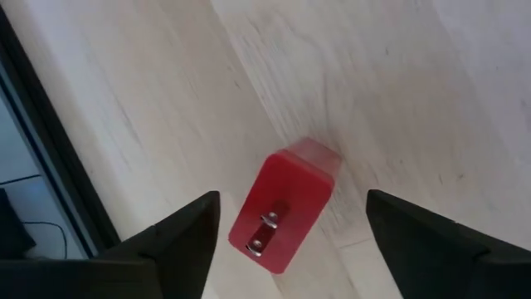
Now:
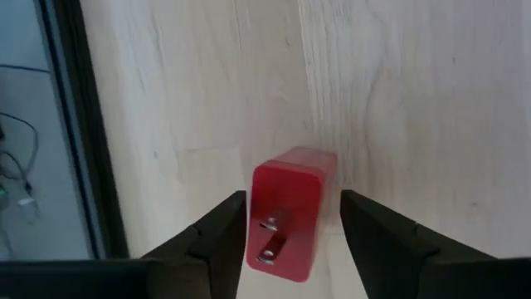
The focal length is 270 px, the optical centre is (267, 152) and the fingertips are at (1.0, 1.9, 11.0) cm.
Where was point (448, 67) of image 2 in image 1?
[386, 61]
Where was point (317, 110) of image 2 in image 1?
[284, 136]
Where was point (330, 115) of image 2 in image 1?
[297, 136]
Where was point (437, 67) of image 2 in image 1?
[376, 64]
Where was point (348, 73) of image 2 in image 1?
[300, 95]
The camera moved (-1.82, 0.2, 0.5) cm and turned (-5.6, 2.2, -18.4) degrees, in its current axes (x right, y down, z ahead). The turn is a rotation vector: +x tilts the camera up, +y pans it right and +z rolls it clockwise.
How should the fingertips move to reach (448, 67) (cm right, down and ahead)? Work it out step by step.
Match in image 1: (386, 61)
Lens distortion: small
Without the rotation = (386, 61) rotated by (5.6, -2.2, 18.4) degrees = (404, 75)
Shift in x = 404 - 448 = -44 px
Pixels from centre = 404 - 267 = 137 px
Depth = (focal length * move right - pixels from centre * move ahead) / shift = (270 * (-1.82) - 137 * 0.5) / (-44) = (-491.4 - 68.5) / (-44) = -559.9 / (-44) = 12.7 cm
Right of the camera = (x - centre x) * depth / focal length = (448 - 267) * 12.7 / 270 = 8.5 cm
Down from the camera = (y - centre y) * depth / focal length = (67 - 152) * 12.7 / 270 = -4.0 cm
From the fingertips = (right, down, depth) - fingertips = (8.5, -4.0, 12.7) - (1.0, 1.9, 11.0) = (7.5, -5.9, 1.7) cm
Between the fingers? no
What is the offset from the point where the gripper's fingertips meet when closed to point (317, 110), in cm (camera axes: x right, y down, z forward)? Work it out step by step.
Match in image 1: (284, 136)
Lens distortion: small
Without the rotation = (284, 136) rotated by (5.6, -2.2, 18.4) degrees = (282, 114)
Shift in x = 282 - 317 = -35 px
Pixels from centre = 282 - 267 = 15 px
Depth = (focal length * move right - pixels from centre * move ahead) / shift = (270 * (-1.82) - 15 * 0.5) / (-35) = (-491.4 - 7.5) / (-35) = -498.9 / (-35) = 14.3 cm
Right of the camera = (x - centre x) * depth / focal length = (317 - 267) * 14.3 / 270 = 2.6 cm
Down from the camera = (y - centre y) * depth / focal length = (110 - 152) * 14.3 / 270 = -2.2 cm
From the fingertips = (right, down, depth) - fingertips = (2.6, -2.2, 14.3) - (1.0, 1.9, 11.0) = (1.6, -4.1, 3.3) cm
Between the fingers? no
